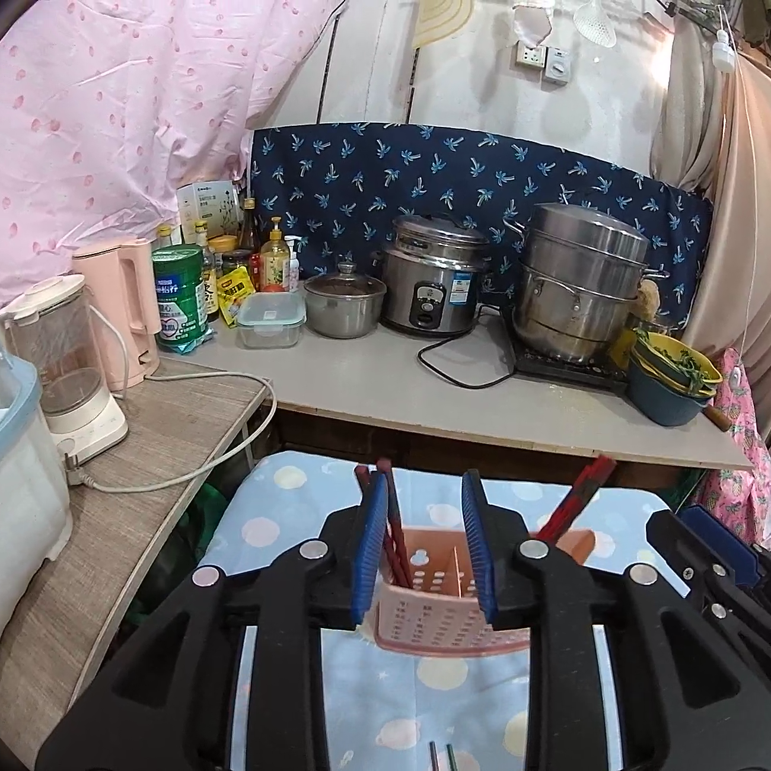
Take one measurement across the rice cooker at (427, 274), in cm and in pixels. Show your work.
Actual span ~ 22.2 cm
Edges: (383, 266), (478, 285)
Span in the image = sqrt((478 - 383)**2 + (285 - 266)**2) = 97 px
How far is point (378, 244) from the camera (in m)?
1.027
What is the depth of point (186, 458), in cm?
38.8
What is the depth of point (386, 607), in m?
0.248
